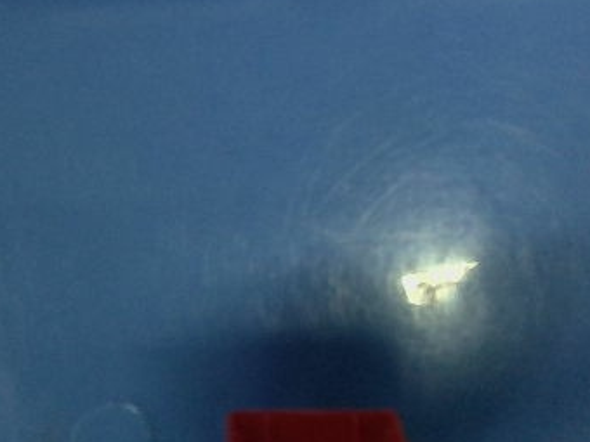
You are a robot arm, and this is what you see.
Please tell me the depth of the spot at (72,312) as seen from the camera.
15.4 cm
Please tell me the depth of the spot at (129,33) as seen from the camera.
15.1 cm
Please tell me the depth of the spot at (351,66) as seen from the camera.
15.9 cm
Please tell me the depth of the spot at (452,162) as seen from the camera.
16.4 cm
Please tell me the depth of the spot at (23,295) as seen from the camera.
15.3 cm
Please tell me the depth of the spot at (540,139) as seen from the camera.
16.7 cm
